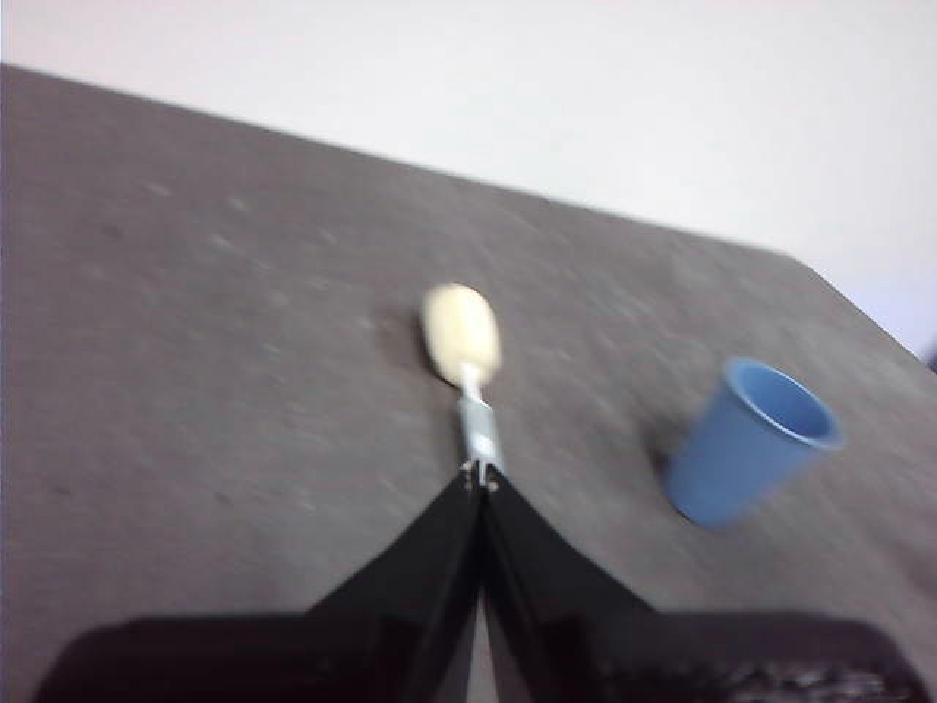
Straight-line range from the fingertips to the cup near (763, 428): 0.351 m.
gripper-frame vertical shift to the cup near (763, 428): Down 0.125 m.
